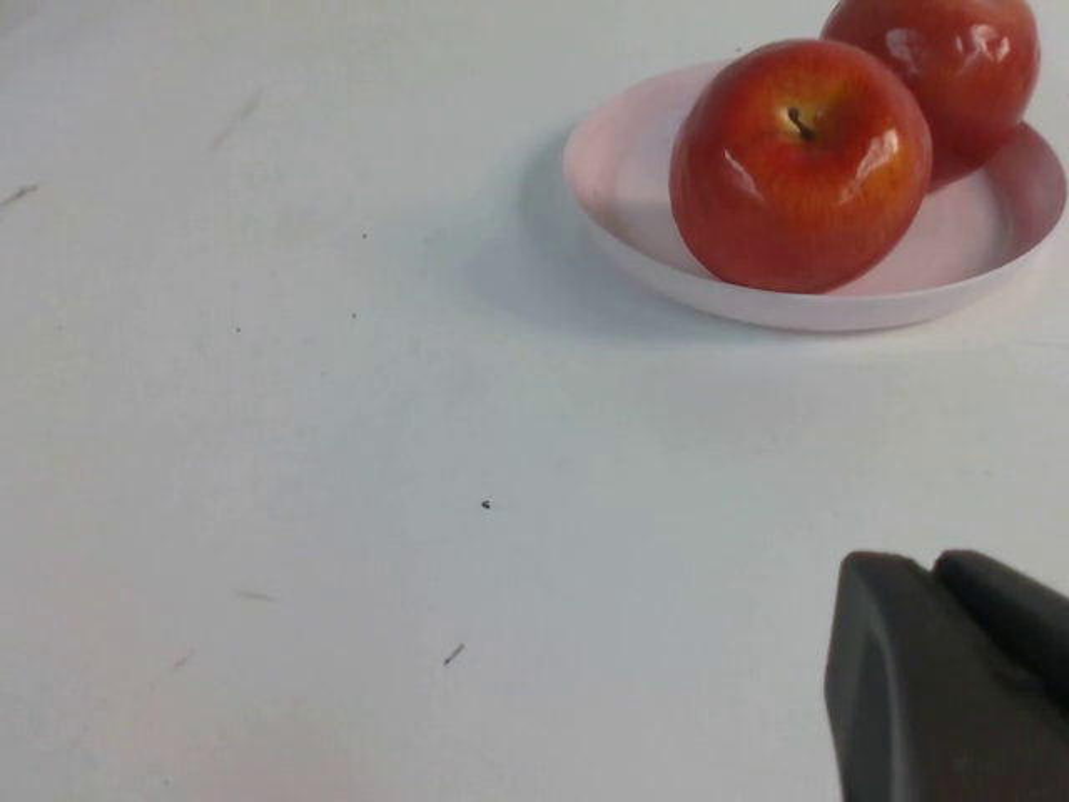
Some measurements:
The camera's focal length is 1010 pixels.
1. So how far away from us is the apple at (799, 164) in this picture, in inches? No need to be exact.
12
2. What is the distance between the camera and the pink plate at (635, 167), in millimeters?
423
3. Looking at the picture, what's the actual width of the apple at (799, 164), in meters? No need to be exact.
0.08
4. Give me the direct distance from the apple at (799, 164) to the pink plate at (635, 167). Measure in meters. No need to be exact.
0.13
